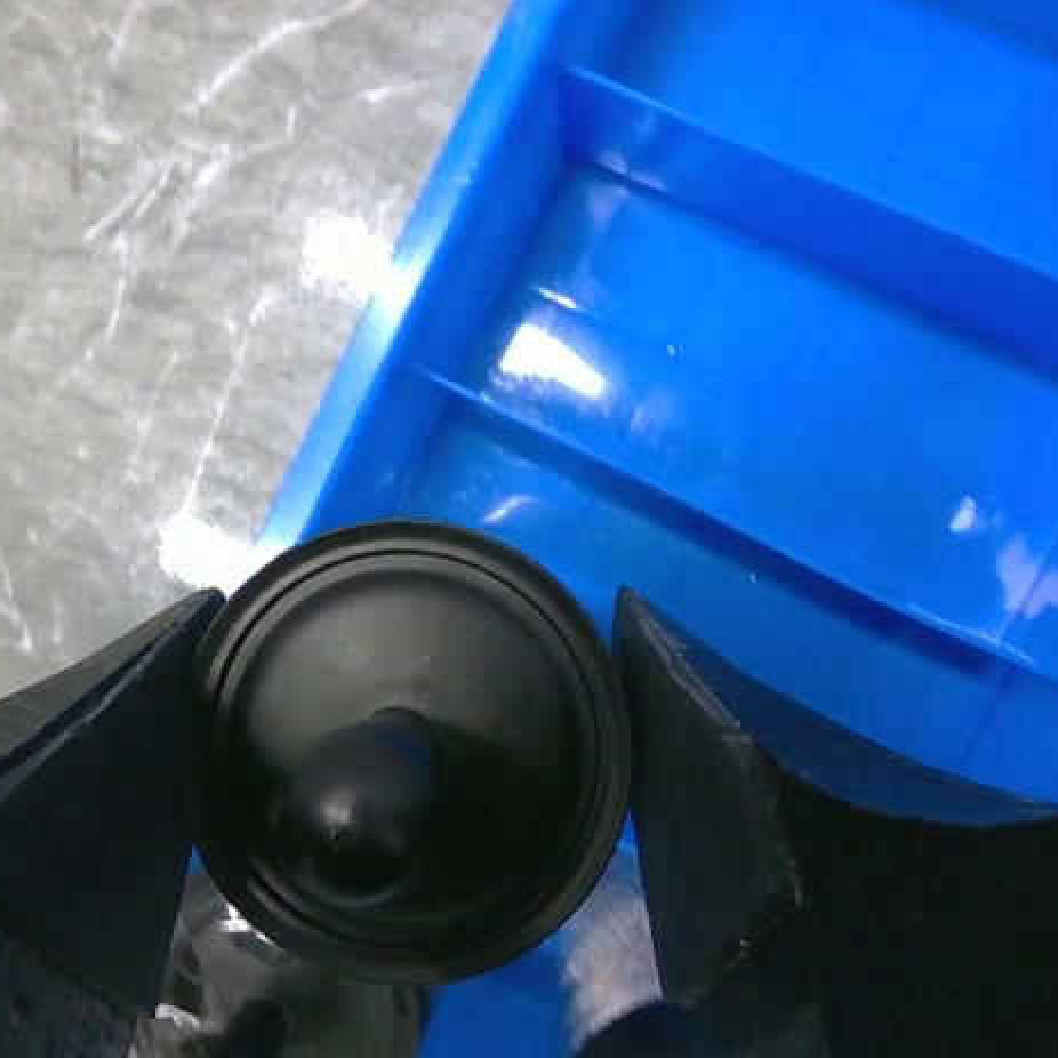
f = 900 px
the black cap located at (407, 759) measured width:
2.4 inches.
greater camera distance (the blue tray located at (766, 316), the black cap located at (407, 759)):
The blue tray.
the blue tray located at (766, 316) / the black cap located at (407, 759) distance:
8.3 inches.
